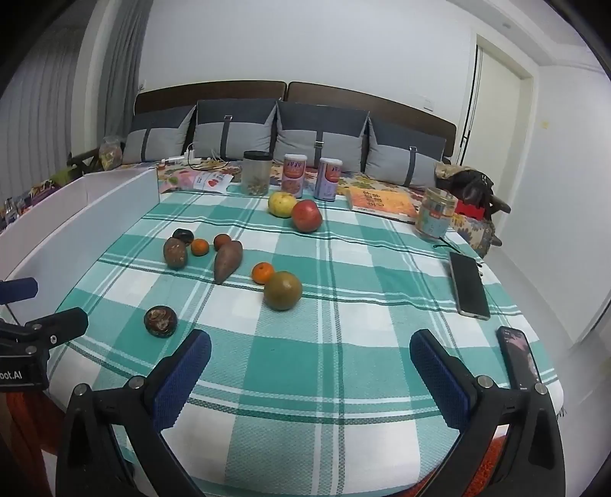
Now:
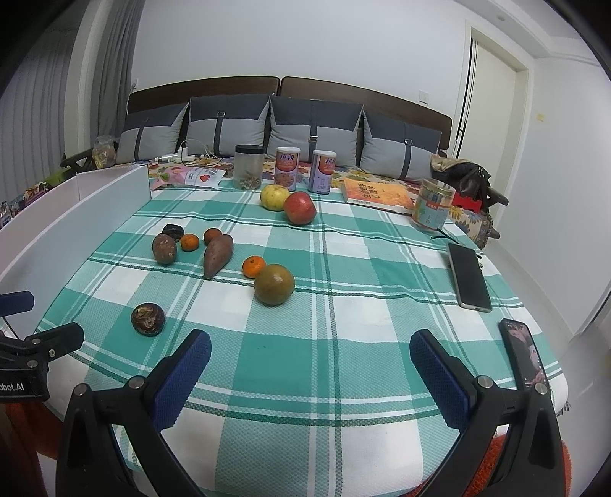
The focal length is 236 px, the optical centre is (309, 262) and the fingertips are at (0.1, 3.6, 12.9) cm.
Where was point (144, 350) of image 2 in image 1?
[157, 351]
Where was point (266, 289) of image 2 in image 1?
[275, 294]
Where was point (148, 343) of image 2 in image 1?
[161, 344]
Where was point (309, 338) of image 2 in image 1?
[316, 341]
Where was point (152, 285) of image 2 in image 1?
[163, 288]
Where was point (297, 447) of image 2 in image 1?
[303, 443]
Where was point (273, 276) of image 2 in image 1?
[282, 283]
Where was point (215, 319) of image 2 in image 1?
[226, 322]
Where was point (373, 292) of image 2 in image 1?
[376, 299]
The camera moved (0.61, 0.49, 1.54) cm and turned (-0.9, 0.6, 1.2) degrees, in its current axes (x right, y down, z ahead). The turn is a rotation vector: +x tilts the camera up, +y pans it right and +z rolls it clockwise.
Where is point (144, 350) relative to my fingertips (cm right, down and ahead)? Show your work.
Match in image 1: (157, 351)
Lens distortion: too large to triangulate
Estimated depth ≈ 19.5 cm
Right of the camera ≈ -17.7 cm
Down from the camera ≈ 9.4 cm
From the fingertips = (right, down, depth) − fingertips = (-17.7, 9.4, 19.5) − (0.1, 3.6, 12.9) = (-17.8, 5.8, 6.6) cm
Between the fingers? no
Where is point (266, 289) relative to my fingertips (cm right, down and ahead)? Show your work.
Match in image 1: (275, 294)
Lens distortion: small
Without the rotation = (275, 294) rotated by (0.9, -0.6, -1.2) degrees = (273, 291)
Parallax in x = 273 − 266 = 7 px, too small to triangulate
Estimated depth ≈ 26.6 cm
Right of the camera = (x − centre x) × depth / focal length = (266 − 309) × 26.6 / 236 = -4.8 cm
Down from the camera = (y − centre y) × depth / focal length = (289 − 262) × 26.6 / 236 = 3.0 cm
From the fingertips = (right, down, depth) − fingertips = (-4.8, 3.0, 26.6) − (0.1, 3.6, 12.9) = (-4.9, -0.6, 13.7) cm
Between the fingers? no
